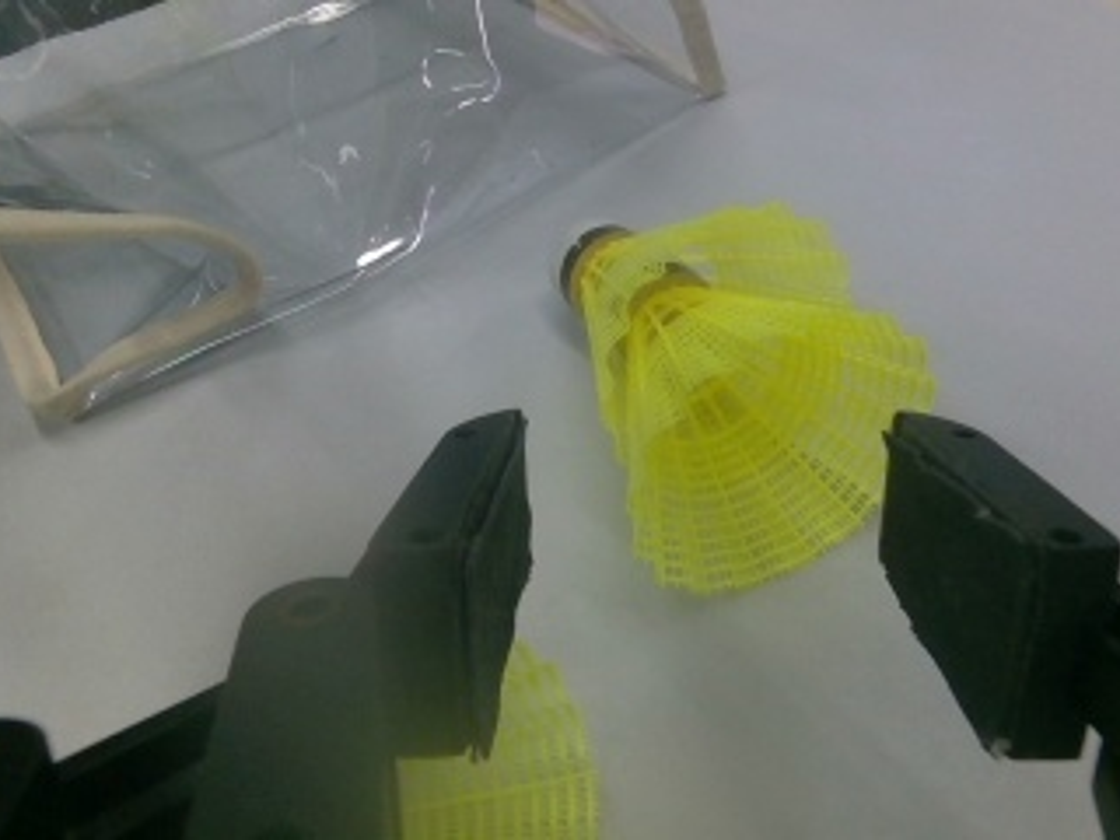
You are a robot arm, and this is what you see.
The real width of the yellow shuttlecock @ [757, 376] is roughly 6.3 cm.
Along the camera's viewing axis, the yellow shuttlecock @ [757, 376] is 17.8 cm out.
